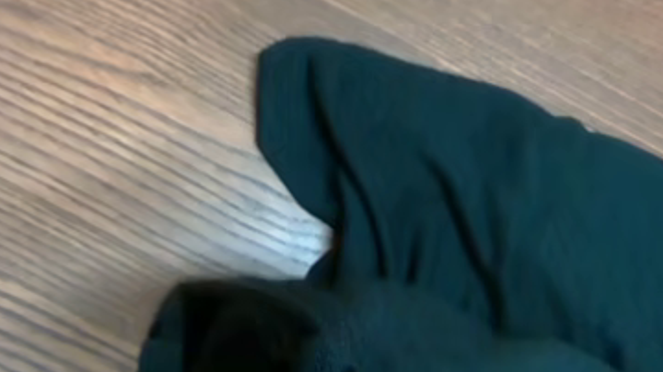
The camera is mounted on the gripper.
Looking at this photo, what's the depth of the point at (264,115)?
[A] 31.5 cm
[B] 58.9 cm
[A]
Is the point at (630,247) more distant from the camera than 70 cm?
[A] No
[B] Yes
[A]
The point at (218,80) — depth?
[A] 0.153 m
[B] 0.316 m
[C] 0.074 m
[B]
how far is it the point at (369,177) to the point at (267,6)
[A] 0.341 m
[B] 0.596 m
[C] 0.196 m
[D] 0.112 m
[D]
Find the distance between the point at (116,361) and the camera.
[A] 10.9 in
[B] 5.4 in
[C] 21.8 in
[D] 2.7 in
[A]
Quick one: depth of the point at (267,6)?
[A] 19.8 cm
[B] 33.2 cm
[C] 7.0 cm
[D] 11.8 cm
[B]
